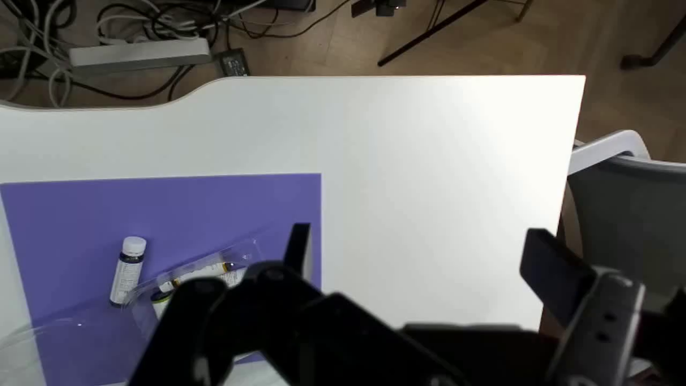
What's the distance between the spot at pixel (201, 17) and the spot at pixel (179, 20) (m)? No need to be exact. 0.06 metres.
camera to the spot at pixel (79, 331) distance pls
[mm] 455 millimetres.
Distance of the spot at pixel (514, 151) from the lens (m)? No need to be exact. 0.53 metres.
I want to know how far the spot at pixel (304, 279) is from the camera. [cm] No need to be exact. 12 centimetres.
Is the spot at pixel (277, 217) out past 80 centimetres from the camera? No.
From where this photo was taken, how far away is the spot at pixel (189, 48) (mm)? 1052 millimetres.
